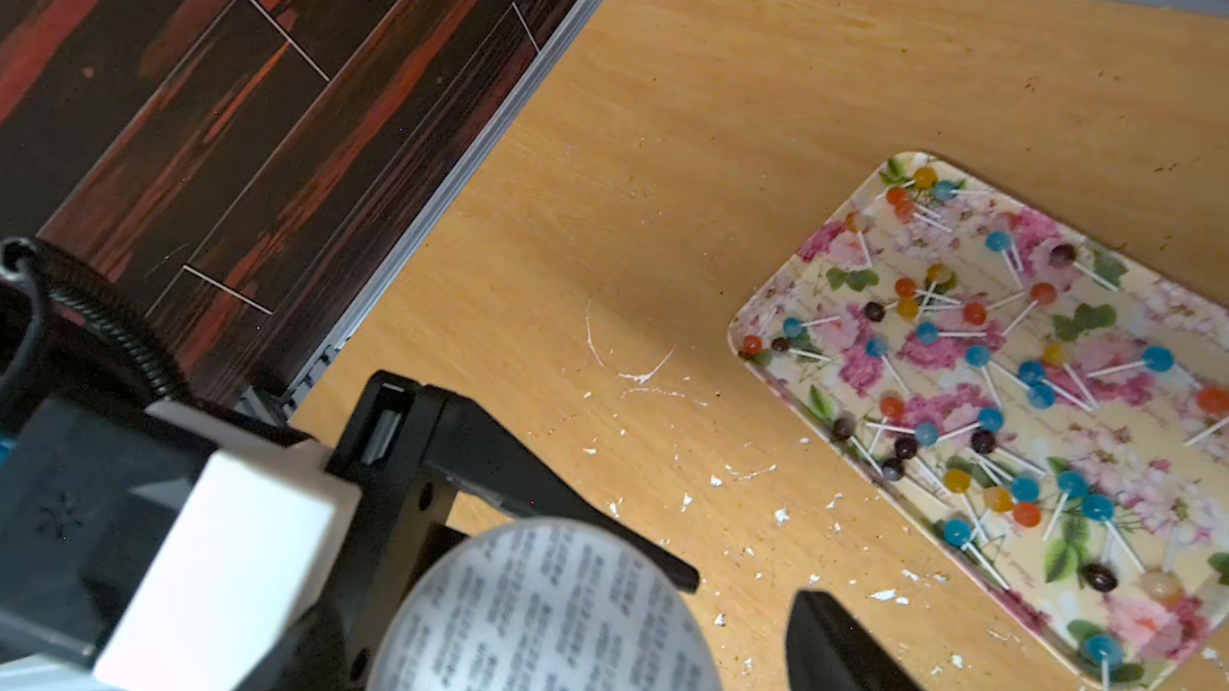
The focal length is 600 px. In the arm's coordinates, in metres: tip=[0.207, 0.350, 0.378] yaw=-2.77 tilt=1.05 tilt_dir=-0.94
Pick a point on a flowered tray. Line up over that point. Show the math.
Flowered tray: pixel (1180, 488)
Where the gripper would land: (558, 630)
Error right in the image: about 0.224 m
Error up in the image: about 0.080 m
Image right, in the arm's axes = (cos(yaw), sin(yaw)) = (cos(-2.77), sin(-2.77)) = (-0.932, -0.363)
Image up, in the arm's axes = (-sin(yaw), cos(yaw)) = (0.363, -0.932)
Move = error right * image right + error up * image up = 0.224 * (-0.932, -0.363) + 0.080 * (0.363, -0.932) = (-0.180, -0.156) m
Target = tip + move = (0.207, 0.350) + (-0.180, -0.156) = (0.027, 0.194) m
Distance to move = sqrt((-0.180)^2 + (-0.156)^2) = 0.238 m
Lined up before the move (within 0.02 m)? 0.238 >= 0.02, so no
